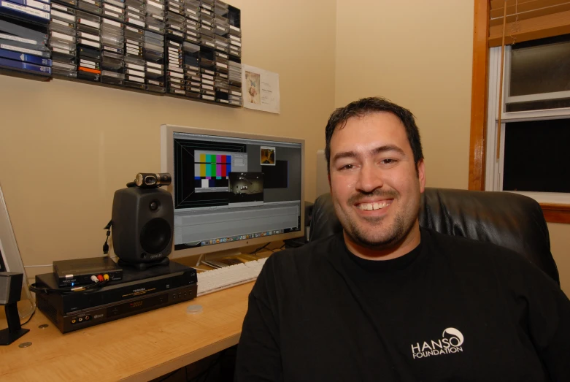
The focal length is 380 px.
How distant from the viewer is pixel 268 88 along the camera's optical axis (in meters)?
2.04

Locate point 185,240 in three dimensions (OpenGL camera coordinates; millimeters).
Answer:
(-359, -180, -1364)

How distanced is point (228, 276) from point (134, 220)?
384 mm

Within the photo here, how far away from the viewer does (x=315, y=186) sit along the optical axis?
2354 millimetres

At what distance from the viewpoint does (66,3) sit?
1.25 m

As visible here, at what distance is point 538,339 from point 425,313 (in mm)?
261

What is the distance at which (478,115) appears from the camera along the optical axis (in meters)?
1.99

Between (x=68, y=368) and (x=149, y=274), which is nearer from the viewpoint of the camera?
(x=68, y=368)

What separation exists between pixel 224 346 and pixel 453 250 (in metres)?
0.63

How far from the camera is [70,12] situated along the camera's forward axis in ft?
4.14

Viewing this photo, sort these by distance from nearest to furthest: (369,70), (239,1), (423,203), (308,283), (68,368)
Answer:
(68,368) < (308,283) < (423,203) < (239,1) < (369,70)

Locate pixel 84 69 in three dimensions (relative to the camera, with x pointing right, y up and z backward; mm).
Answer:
(-696, 423, -1308)

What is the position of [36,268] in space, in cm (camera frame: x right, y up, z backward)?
(-84, -26, -128)

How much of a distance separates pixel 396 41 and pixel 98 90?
5.53 ft

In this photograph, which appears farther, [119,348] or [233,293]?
[233,293]

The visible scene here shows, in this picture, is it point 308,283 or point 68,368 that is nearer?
point 68,368

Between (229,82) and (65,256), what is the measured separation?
1.02m

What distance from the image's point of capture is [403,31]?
222cm

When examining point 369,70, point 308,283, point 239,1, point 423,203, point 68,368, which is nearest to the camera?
point 68,368

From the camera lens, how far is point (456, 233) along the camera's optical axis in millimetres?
1152

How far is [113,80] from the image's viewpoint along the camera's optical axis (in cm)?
138

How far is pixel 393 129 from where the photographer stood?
1000mm

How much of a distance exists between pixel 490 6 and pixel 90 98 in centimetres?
196
